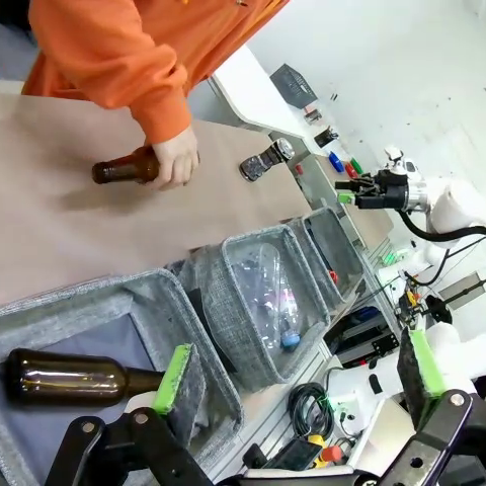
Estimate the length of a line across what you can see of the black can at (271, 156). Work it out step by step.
Actual size ≈ 13.8 cm
Edge pixels: (243, 175), (291, 144)
Size in the image = √((291 − 243)² + (175 − 144)²) = 57 px
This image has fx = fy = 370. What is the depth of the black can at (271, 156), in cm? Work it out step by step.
Distance = focal length × actual size ÷ size in the image = 370 × 13.8 ÷ 57 = 89.6 cm
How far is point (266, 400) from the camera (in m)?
0.566
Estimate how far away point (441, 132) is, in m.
2.817
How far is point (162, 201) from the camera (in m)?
0.614
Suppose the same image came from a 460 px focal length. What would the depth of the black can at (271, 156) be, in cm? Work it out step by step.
Distance = focal length × actual size ÷ size in the image = 460 × 13.8 ÷ 57 = 111.4 cm
